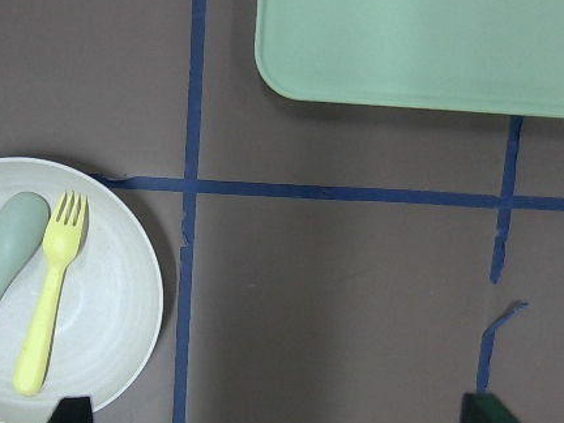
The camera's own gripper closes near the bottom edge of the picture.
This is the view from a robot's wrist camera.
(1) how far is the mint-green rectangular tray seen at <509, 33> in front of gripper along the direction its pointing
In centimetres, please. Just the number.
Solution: 31.7
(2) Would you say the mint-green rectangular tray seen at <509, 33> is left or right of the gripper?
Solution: right
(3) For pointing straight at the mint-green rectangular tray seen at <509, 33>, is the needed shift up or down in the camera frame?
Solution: up
